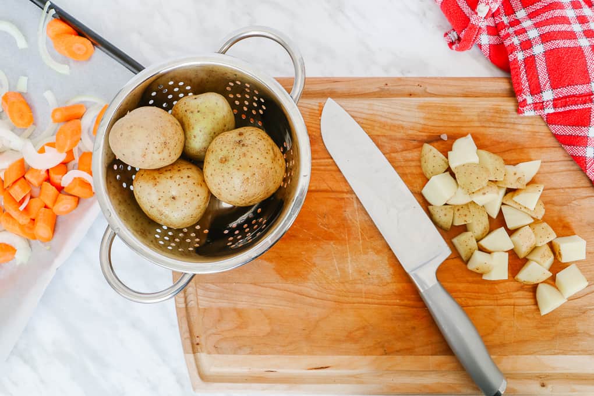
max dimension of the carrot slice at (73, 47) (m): 0.046
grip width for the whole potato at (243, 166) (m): 0.066
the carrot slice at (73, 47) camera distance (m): 0.620
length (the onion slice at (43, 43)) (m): 0.077
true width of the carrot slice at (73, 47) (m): 0.025
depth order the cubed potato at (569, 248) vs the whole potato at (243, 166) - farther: cubed potato
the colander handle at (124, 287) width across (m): 0.071
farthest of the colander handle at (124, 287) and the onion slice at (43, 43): onion slice
